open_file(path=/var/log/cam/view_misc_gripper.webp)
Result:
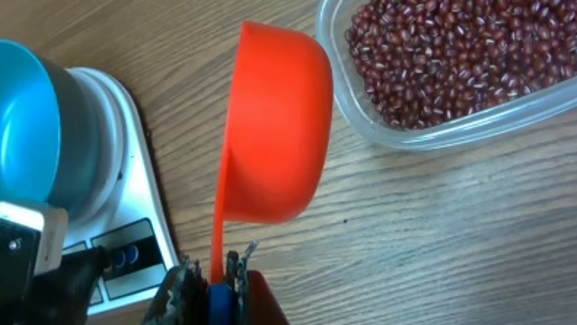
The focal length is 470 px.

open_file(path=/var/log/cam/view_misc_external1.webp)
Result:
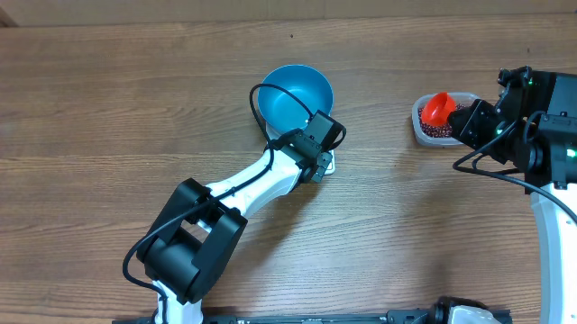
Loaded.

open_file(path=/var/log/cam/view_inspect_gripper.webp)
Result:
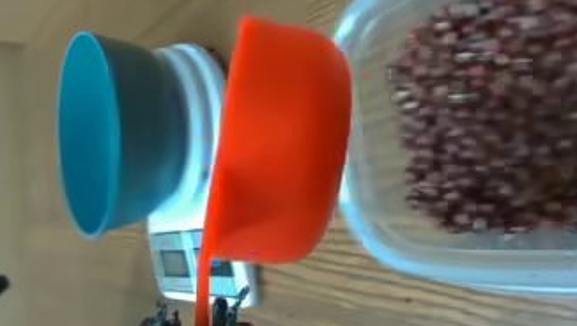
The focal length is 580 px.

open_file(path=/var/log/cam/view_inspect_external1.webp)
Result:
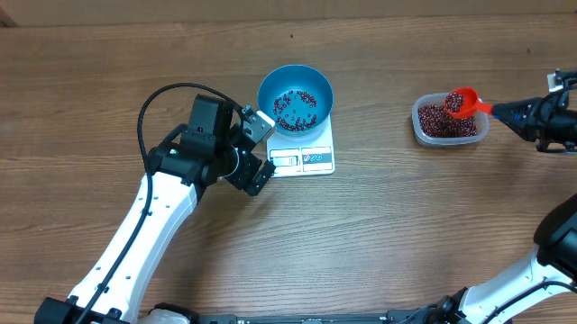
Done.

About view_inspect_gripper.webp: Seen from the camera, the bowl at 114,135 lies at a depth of 38.8 cm.
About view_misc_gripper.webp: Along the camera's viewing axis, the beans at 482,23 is 28.2 cm out.
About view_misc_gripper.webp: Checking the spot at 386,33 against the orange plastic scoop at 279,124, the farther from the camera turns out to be the spot at 386,33.
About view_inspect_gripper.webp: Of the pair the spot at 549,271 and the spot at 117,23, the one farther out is the spot at 117,23.
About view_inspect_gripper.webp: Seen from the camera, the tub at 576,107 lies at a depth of 21.5 cm.
